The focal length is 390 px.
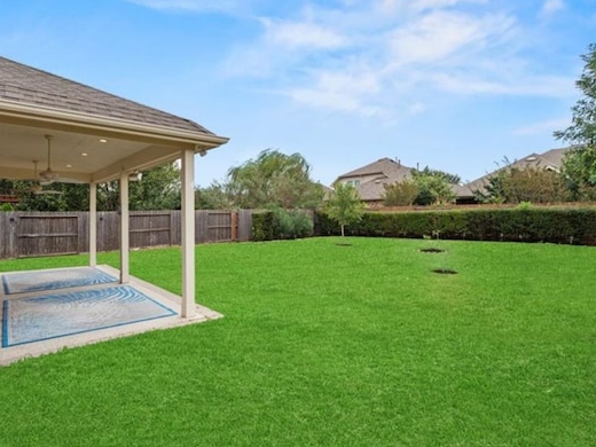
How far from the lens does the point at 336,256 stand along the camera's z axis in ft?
40.6

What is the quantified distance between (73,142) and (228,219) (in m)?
12.4

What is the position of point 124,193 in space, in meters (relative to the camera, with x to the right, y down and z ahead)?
(-3.90, -0.68, 8.51)

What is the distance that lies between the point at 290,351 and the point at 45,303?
189 inches

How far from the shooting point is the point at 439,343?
4635 mm

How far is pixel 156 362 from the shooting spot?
3.94m

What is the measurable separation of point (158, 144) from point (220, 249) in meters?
9.27

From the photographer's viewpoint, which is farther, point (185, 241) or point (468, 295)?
point (468, 295)

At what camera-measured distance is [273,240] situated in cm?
1920

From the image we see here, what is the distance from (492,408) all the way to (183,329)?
3490 mm

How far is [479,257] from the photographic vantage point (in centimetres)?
1178

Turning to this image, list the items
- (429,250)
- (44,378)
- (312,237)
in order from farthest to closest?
(312,237) → (429,250) → (44,378)

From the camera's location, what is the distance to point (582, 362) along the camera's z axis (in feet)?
13.6

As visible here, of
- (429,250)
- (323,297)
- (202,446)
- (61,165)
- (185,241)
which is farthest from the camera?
(429,250)

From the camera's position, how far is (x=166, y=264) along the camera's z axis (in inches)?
439

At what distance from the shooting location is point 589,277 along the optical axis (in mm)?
8517

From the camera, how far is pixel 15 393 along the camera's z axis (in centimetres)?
318

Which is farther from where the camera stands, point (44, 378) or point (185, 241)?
point (185, 241)

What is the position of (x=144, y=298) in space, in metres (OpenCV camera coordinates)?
(-2.76, 1.35, 6.91)

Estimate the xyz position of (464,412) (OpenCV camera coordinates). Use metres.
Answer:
(1.25, 1.42, 3.11)

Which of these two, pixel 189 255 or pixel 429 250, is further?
pixel 429 250

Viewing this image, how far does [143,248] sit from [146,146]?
33.7 ft

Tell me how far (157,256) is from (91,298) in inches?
239
